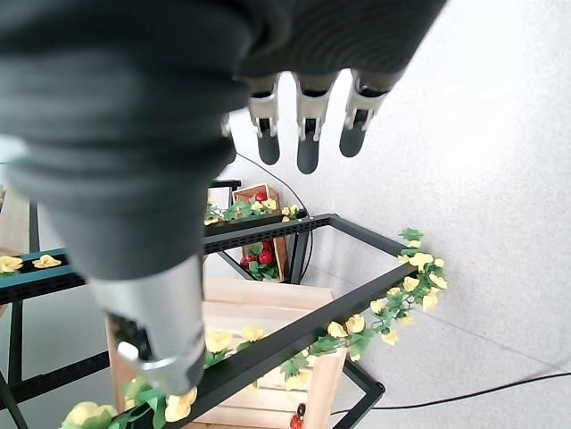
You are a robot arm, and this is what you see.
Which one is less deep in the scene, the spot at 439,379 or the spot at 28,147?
the spot at 28,147
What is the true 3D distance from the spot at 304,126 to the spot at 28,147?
around 5.5 inches
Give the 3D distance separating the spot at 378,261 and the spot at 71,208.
around 31.4 inches
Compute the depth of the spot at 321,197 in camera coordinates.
around 35.4 inches
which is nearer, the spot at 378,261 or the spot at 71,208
the spot at 71,208
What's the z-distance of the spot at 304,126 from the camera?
around 6.5 inches
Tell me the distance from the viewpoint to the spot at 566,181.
around 18.6 inches
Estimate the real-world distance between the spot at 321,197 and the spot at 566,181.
around 21.6 inches
